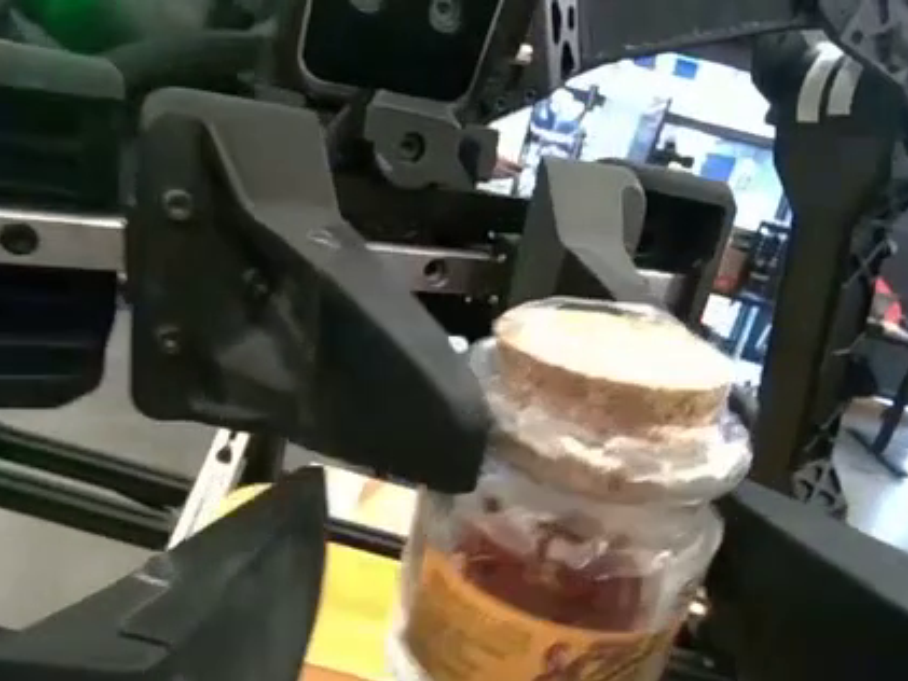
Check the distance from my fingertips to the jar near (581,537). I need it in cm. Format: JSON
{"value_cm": 3.0}

